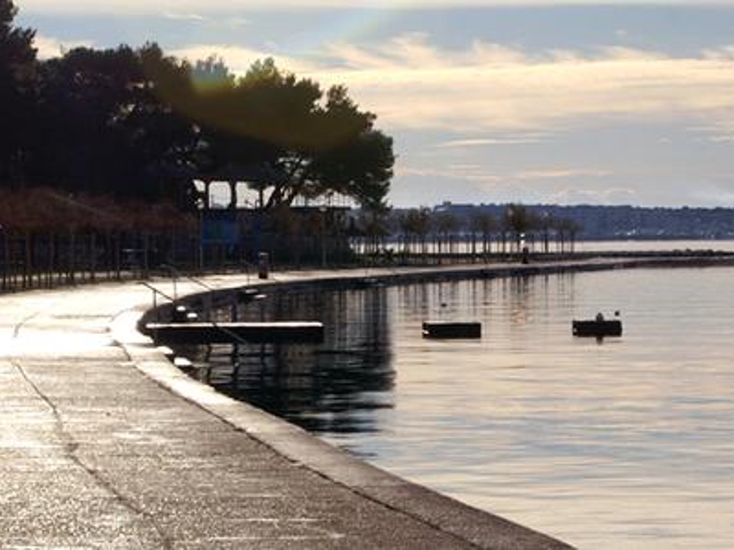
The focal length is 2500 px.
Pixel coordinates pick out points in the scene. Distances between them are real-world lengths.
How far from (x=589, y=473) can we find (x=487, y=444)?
4302 millimetres

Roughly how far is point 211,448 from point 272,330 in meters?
39.4

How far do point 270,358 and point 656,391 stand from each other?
11.3m

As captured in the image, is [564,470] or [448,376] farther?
[448,376]

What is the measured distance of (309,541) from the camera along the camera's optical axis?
15878 millimetres

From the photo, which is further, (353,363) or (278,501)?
(353,363)

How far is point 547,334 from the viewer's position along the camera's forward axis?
72.2 m

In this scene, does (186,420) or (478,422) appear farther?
(478,422)

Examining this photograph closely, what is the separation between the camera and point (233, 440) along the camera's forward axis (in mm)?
23029

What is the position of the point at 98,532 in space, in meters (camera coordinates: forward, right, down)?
(16.24, -1.74, 1.67)

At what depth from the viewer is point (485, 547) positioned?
15.7 meters

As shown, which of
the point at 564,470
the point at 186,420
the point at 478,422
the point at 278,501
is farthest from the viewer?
the point at 478,422

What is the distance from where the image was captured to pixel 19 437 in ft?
76.7

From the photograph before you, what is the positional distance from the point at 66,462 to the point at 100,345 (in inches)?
813

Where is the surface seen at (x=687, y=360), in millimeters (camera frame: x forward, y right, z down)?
(60169, 7710, 2055)

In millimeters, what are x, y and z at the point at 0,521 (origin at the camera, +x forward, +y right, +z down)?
(16787, -2445, 1649)

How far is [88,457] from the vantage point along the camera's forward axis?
2138 centimetres

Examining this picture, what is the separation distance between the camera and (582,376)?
51702 mm

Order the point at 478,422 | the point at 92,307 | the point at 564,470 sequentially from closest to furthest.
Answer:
the point at 564,470 → the point at 478,422 → the point at 92,307

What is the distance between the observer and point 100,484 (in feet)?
62.8

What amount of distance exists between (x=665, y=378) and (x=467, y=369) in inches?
183

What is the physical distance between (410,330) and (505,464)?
138 ft

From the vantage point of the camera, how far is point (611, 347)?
6607cm
